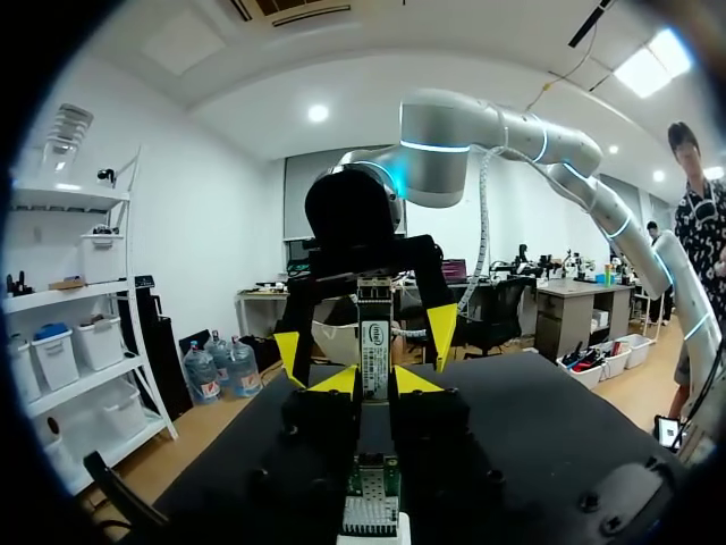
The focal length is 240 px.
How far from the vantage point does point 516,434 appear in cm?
25.6

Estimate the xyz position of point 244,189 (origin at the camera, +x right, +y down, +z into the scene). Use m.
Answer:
(-1.586, -1.082, 2.466)

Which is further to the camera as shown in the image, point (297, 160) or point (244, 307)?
point (297, 160)

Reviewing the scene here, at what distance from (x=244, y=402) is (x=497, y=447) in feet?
6.09

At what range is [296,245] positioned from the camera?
3.32 metres

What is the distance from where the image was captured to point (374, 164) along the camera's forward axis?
0.31 meters

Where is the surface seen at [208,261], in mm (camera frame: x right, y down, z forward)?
(-1663, -159, 1970)

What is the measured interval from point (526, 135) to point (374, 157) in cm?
24.4

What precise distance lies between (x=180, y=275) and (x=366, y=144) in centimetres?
269.4

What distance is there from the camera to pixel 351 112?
6.623 feet

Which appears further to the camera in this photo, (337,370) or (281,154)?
(281,154)

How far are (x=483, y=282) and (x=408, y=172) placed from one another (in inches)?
94.61

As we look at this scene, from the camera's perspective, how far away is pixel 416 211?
9.583ft

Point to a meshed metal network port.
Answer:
(371, 518)

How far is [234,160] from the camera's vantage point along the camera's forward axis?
2201 millimetres

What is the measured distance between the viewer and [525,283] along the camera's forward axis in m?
1.73

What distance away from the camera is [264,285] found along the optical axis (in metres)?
2.71

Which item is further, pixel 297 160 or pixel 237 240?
pixel 297 160
